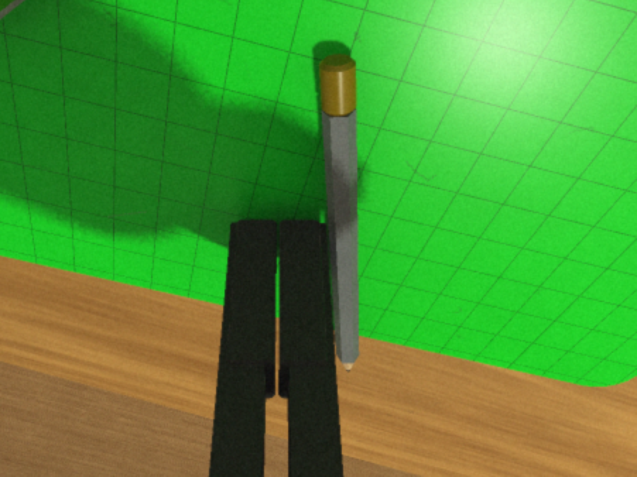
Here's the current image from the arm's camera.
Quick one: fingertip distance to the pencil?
2.9 cm.
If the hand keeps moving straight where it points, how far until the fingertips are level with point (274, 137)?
1.0 cm along the approach axis.
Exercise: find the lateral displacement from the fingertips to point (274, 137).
Roughly 0.1 cm left.
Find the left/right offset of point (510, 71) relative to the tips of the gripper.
Close to 5.2 cm right.
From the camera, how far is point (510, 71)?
Close to 11.3 cm.
